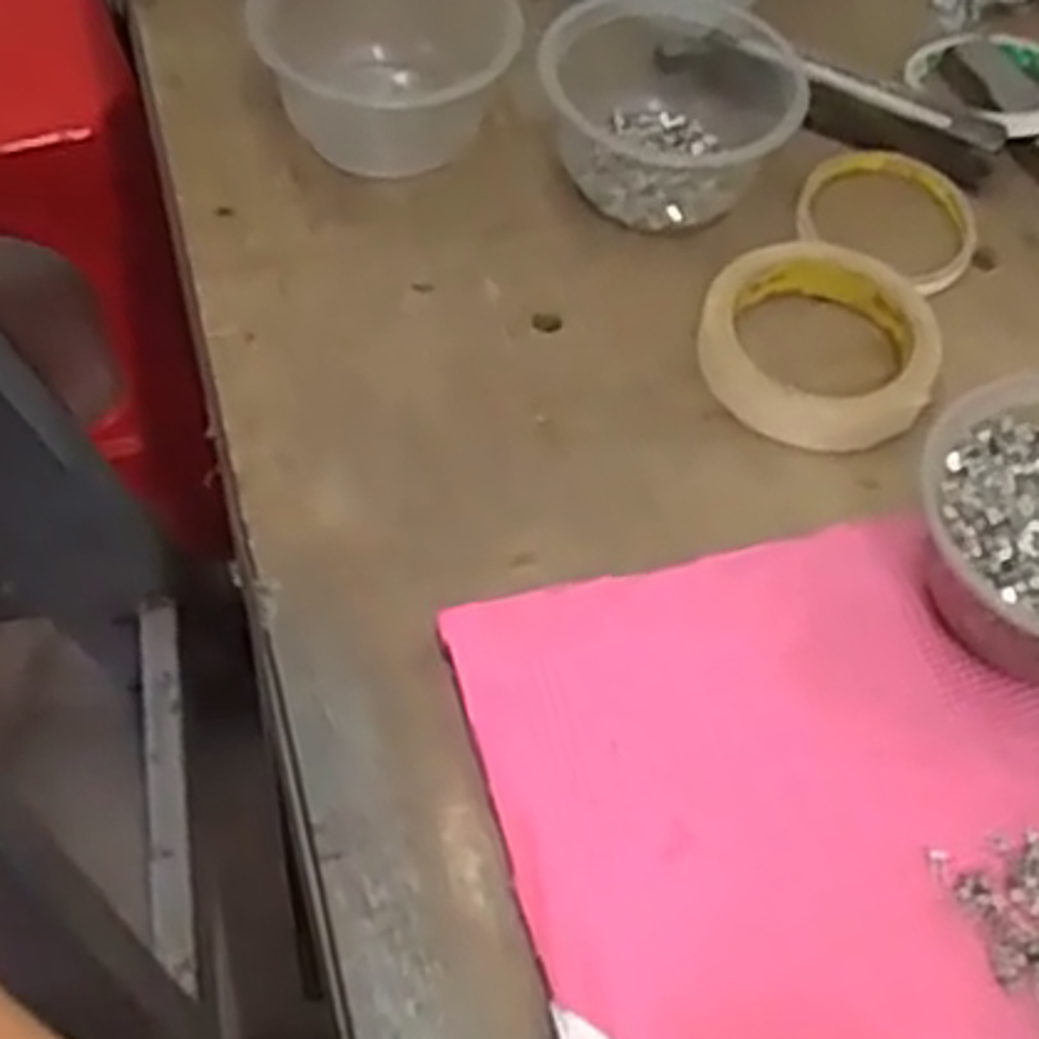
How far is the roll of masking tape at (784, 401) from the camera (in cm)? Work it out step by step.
Endpoints: (696, 346), (942, 346)
Actual span ≈ 10.5 cm
Span in pixels = 942 − 696 = 246 px
Focal length ≈ 1510 px
Depth = focal length × actual span / span in pixels = 1510 × 10.5 / 246 = 64.5 cm
